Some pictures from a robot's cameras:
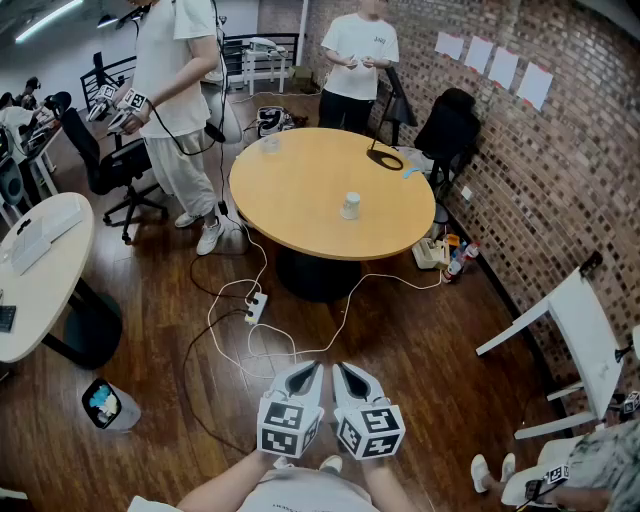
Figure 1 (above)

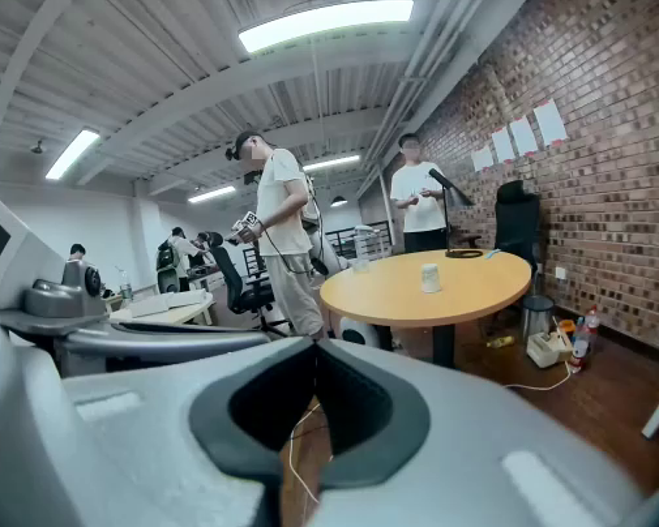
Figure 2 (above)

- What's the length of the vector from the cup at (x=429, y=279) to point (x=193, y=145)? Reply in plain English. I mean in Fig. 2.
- About 4.00 m, straight-line.
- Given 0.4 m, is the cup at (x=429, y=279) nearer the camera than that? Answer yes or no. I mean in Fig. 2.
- No
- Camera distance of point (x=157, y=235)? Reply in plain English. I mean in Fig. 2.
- Around 3.45 m.
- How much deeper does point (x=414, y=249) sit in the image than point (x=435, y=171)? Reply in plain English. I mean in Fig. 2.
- Point (x=414, y=249) is 0.84 m farther back.
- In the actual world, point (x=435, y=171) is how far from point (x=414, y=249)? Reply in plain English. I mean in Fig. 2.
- Around 0.95 m, point to point.
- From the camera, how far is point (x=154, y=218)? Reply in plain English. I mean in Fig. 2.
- Close to 3.38 m.
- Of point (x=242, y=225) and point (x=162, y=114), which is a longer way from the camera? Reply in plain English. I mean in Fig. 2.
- Point (x=162, y=114), it's more distant.
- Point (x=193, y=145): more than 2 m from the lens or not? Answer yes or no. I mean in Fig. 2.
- Yes
